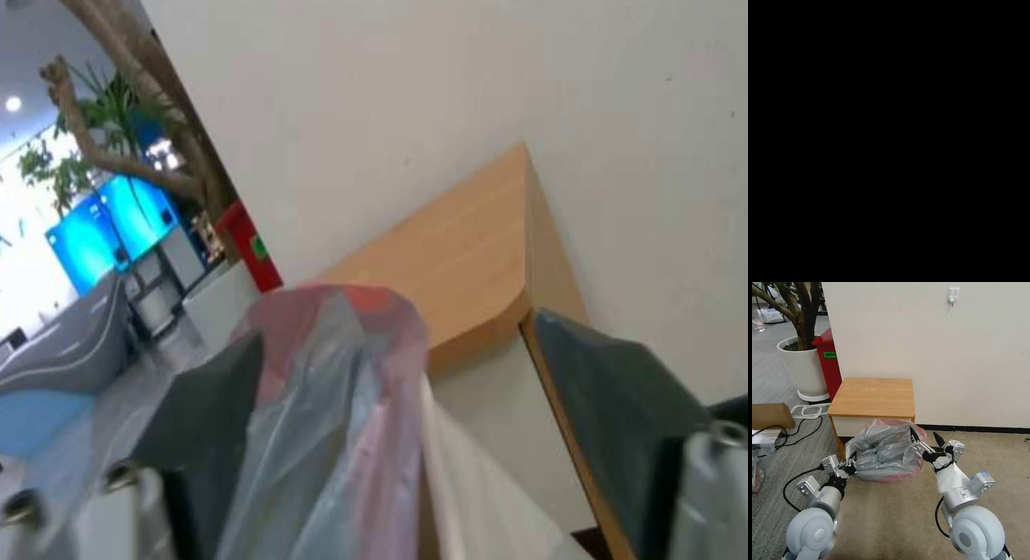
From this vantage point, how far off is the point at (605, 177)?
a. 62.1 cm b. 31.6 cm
a.
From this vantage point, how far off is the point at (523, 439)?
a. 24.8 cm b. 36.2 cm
b.
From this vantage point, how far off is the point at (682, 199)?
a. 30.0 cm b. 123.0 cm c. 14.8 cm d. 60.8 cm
d.
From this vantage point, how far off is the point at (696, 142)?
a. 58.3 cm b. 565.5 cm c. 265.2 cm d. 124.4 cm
a.
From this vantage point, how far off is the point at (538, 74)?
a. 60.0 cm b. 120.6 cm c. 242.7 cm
a.
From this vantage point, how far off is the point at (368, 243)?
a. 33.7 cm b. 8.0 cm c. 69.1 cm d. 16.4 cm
c.
